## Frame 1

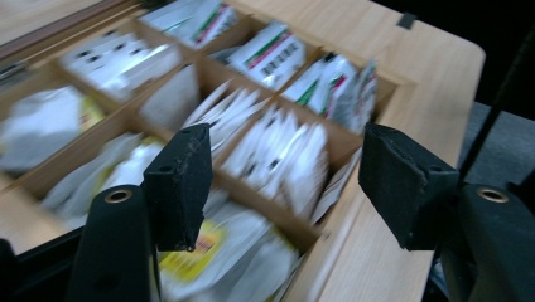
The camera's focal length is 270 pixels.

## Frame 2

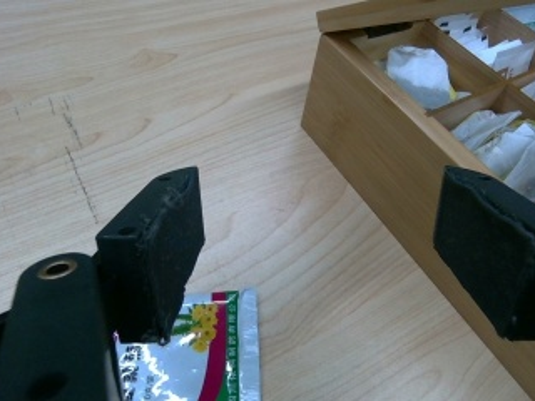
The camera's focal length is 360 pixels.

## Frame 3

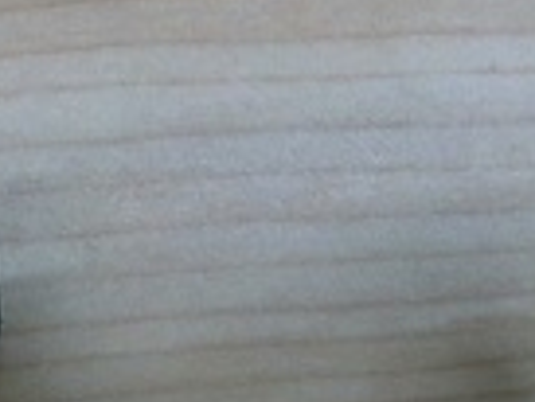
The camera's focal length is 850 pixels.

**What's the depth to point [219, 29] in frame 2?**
12.9 in

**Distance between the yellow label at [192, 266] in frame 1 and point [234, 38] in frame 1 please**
7.2 in

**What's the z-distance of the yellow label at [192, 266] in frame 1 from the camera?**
5.0 in

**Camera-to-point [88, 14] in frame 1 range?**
7.8 in

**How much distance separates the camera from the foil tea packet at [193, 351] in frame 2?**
6.6 in

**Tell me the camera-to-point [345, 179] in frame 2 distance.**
9.4 in

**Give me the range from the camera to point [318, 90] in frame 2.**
9.1 in

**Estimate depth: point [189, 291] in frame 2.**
7.5 in

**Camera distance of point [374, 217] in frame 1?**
8.9 in

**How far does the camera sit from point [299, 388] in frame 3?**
4.2 in

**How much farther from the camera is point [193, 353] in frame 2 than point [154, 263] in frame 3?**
2.2 in

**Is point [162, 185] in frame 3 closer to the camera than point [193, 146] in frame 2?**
Yes

